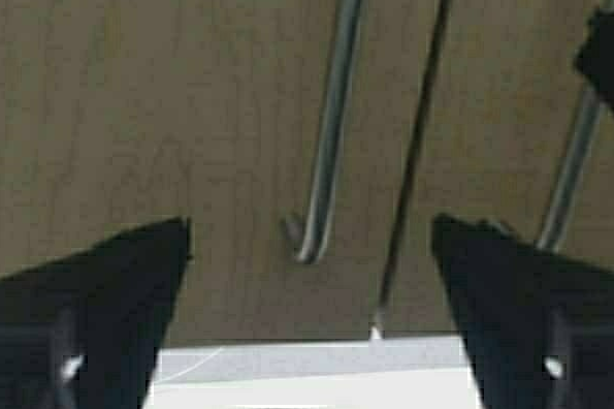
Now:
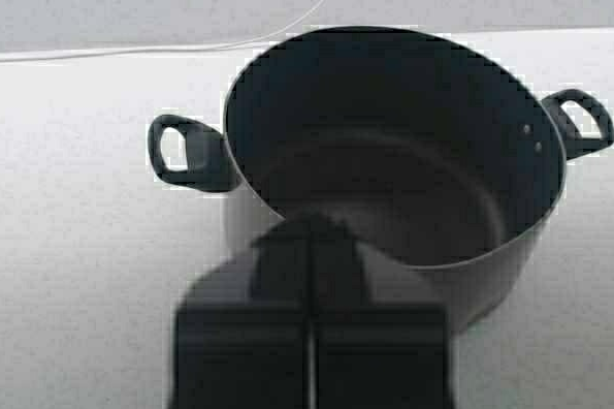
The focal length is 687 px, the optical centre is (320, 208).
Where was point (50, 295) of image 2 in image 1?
out of view
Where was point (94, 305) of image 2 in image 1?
out of view
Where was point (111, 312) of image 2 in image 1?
out of view
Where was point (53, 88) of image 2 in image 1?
out of view
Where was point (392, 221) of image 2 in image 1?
out of view
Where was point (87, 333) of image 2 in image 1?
out of view
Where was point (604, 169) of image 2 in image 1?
out of view
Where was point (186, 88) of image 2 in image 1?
out of view
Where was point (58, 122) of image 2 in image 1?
out of view
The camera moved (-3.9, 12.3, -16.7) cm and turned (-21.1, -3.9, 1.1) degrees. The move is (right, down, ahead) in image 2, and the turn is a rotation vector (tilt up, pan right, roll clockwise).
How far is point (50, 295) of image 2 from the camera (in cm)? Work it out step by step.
In image 1: out of view, so can't triangulate
Depth by eye ≈ 54.5 cm
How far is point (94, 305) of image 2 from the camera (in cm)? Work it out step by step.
In image 1: out of view, so can't triangulate
Depth by eye ≈ 54.2 cm
